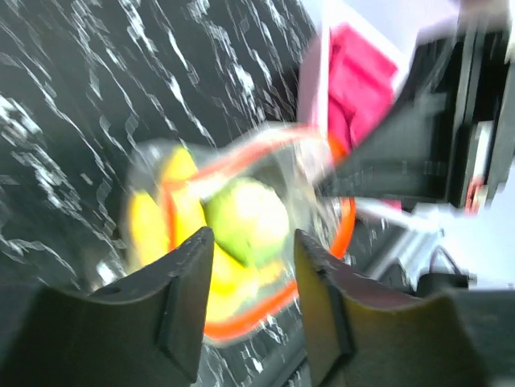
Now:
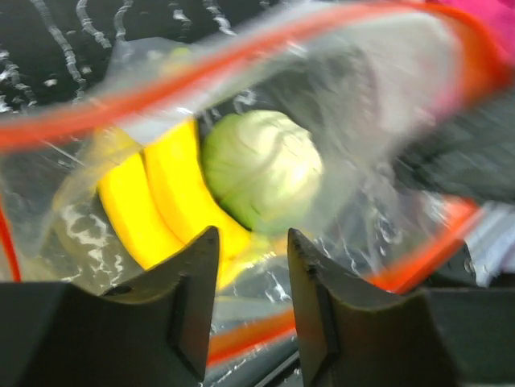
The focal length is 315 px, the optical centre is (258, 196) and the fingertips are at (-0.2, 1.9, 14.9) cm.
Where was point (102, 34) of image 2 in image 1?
[117, 139]
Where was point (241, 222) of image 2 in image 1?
[238, 259]
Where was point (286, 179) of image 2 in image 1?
[266, 223]
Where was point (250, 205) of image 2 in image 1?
[245, 243]
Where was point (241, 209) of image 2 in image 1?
[238, 246]
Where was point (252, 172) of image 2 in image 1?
[243, 219]
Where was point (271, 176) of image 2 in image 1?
[256, 221]
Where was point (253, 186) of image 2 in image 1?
[245, 230]
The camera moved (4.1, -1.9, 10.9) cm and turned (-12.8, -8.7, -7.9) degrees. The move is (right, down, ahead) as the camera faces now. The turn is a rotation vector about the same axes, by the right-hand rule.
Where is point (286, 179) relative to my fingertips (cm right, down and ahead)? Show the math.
Match in image 1: (266, 223)
Lens distortion: small
With the camera's turn undone = (266, 223) rotated by (12.8, 8.7, 7.9) degrees = (316, 156)
Disparity in x = 316 - 286 = 30 px
Pixels from centre = 316 - 258 = 58 px
Depth = (focal length × move right - pixels from centre × move ahead) / disparity = (315 × 4.1 - 58 × 10.9) / 30 = (1291.5 - 632.2) / 30 = 659.3 / 30 = 22.0 cm
Right of the camera = (x - centre x) × depth / focal length = (286 - 258) × 22.0 / 315 = 2.0 cm
Down from the camera = (y - centre y) × depth / focal length = (179 - 196) × 22.0 / 315 = -1.2 cm
Offset = (right, down, depth) - fingertips = (2.0, -1.2, 22.0) - (-0.2, 1.9, 14.9) = (2.2, -3.1, 7.1) cm
Between the fingers? no
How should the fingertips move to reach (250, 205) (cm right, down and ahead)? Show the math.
Match in image 1: (245, 243)
Lens distortion: small
With the camera's turn undone = (245, 243) rotated by (12.8, 8.7, 7.9) degrees = (291, 173)
Disparity in x = 291 - 250 = 41 px
Pixels from centre = 291 - 258 = 33 px
Depth = (focal length × move right - pixels from centre × move ahead) / disparity = (315 × 4.1 - 33 × 10.9) / 41 = (1291.5 - 359.7) / 41 = 931.8 / 41 = 22.7 cm
Right of the camera = (x - centre x) × depth / focal length = (250 - 258) × 22.7 / 315 = -0.6 cm
Down from the camera = (y - centre y) × depth / focal length = (205 - 196) × 22.7 / 315 = 0.6 cm
Offset = (right, down, depth) - fingertips = (-0.6, 0.6, 22.7) - (-0.2, 1.9, 14.9) = (-0.4, -1.3, 7.8) cm
Between the fingers? no
